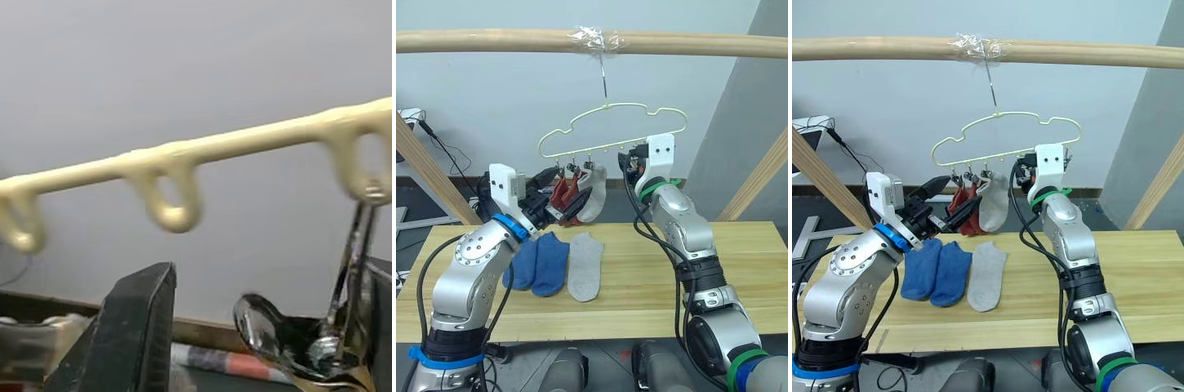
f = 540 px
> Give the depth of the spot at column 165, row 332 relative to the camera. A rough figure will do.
0.09 metres
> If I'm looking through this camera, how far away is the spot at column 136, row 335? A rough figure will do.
0.07 metres
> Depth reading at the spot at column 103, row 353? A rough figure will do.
0.07 metres
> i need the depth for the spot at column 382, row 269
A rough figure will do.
0.09 metres
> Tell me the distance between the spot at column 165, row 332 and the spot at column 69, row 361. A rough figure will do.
0.02 metres
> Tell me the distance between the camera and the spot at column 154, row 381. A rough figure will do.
0.07 metres
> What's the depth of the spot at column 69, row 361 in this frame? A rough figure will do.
0.07 metres
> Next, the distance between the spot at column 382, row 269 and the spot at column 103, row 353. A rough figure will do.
0.05 metres
